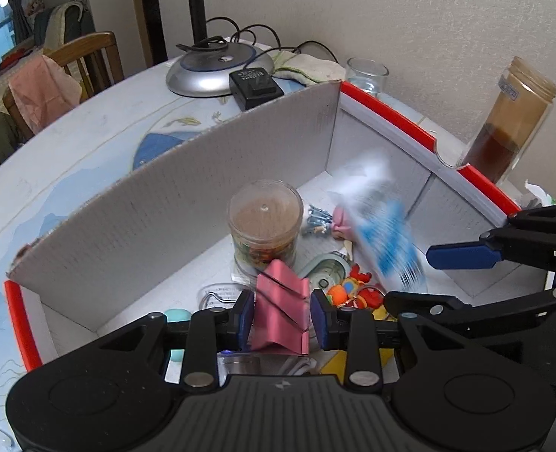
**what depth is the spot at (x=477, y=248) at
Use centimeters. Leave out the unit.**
13.9

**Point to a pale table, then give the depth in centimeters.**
(x=96, y=136), 33.4 cm

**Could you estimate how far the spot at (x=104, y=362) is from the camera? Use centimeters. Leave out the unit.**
5.8

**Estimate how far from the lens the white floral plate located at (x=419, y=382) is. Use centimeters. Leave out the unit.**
White floral plate not found

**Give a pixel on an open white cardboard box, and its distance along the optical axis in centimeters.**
(x=179, y=219), 19.1 cm

